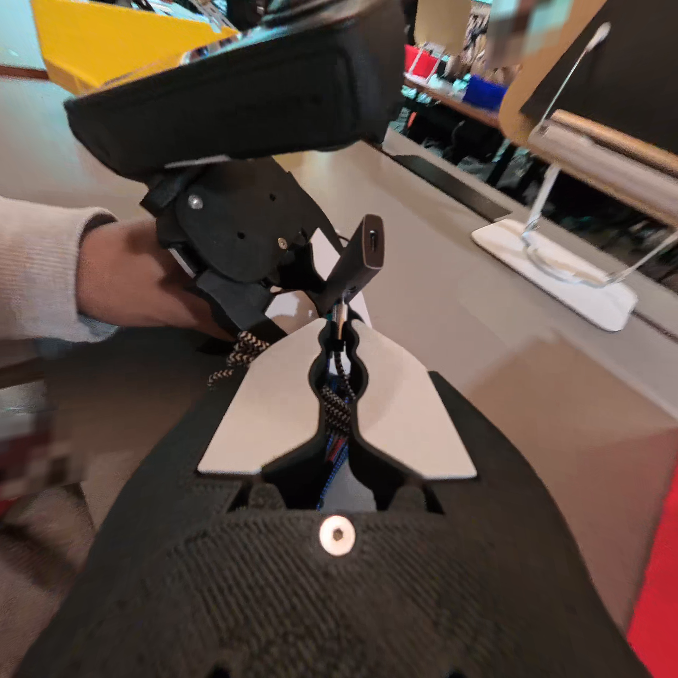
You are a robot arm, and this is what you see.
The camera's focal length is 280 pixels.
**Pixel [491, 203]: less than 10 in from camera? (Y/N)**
N

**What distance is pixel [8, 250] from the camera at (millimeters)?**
approximately 121 mm

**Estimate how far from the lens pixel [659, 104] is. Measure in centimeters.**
approximately 26.6 cm

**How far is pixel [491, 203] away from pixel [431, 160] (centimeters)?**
approximately 19.1 cm

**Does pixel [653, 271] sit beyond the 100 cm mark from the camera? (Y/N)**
Y

